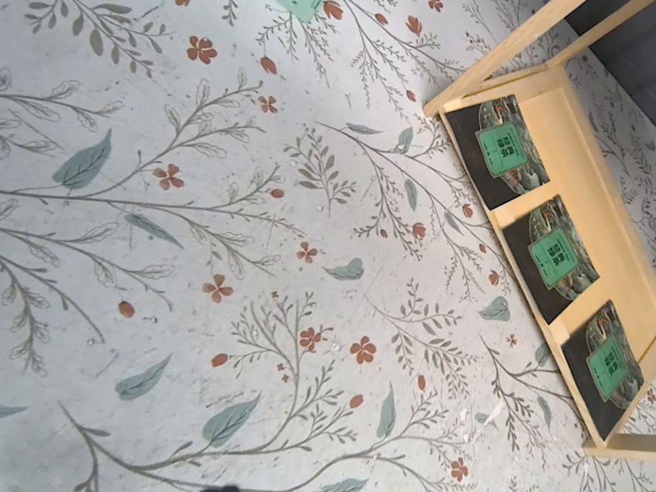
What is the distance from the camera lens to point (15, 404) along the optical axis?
255mm

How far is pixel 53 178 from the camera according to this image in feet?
0.923

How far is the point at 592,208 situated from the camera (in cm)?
42.0

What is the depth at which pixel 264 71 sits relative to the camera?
340mm

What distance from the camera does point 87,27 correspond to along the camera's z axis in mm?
304

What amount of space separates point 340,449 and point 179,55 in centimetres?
23.8

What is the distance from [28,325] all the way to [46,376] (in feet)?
0.074

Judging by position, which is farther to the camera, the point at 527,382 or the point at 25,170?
the point at 527,382

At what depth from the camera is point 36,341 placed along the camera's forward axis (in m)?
0.263

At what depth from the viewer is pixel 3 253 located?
0.875 ft

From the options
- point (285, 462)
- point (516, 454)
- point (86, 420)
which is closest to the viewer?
point (86, 420)

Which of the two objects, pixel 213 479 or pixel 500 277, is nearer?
pixel 213 479

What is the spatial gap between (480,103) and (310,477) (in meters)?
0.283

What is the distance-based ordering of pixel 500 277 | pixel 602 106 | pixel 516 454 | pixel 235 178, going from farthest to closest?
pixel 602 106 → pixel 500 277 → pixel 516 454 → pixel 235 178

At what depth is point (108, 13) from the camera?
311mm

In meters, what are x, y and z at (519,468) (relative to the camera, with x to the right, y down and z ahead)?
(0.143, 0.158, 0.346)

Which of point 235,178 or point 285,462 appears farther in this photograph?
point 235,178

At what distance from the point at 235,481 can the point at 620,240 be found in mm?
382

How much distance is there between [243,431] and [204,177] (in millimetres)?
134

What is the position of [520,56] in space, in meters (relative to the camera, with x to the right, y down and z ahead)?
(0.194, -0.181, 0.458)

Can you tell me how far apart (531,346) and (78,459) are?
11.75 inches

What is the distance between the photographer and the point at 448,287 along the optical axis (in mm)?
358

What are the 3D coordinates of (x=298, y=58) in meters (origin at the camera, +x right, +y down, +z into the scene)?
(-0.016, -0.122, 0.353)
